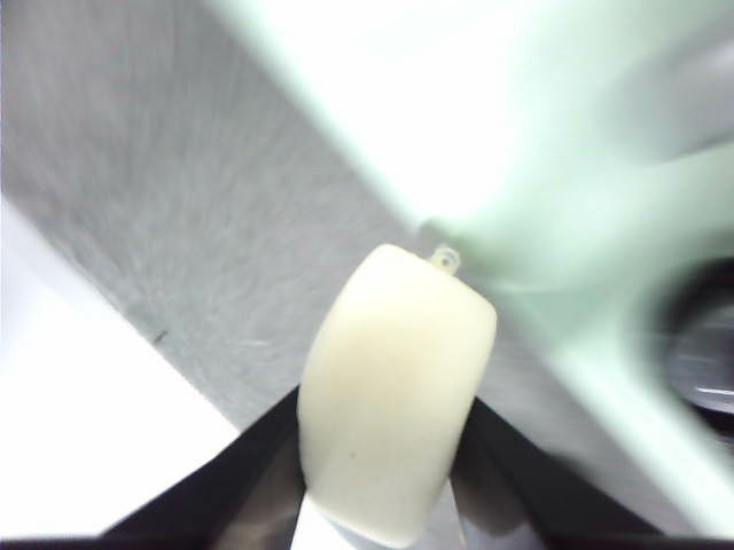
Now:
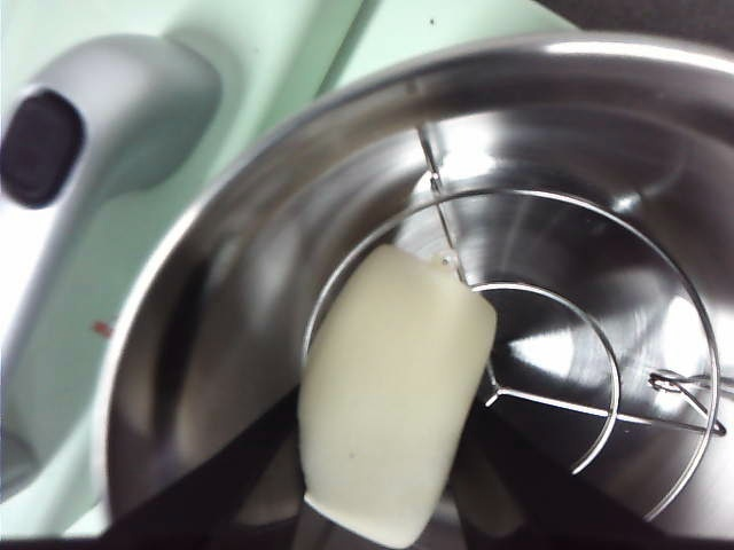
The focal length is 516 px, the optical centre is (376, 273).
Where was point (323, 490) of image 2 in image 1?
moved
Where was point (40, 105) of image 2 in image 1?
out of view
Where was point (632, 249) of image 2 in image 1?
out of view
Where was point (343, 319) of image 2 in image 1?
moved
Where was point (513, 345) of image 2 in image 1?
out of view
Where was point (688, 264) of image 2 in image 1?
out of view
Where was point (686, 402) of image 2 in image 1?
out of view
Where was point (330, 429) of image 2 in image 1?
moved
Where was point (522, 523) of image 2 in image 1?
on the gripper
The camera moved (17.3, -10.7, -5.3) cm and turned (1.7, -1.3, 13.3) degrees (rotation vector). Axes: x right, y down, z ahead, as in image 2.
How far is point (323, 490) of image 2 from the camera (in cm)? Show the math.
Match in image 1: it moved, so can't triangulate
Estimated depth ≈ 9.4 cm
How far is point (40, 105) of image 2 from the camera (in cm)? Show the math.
Match in image 1: out of view, so can't triangulate
Estimated depth ≈ 9.9 cm
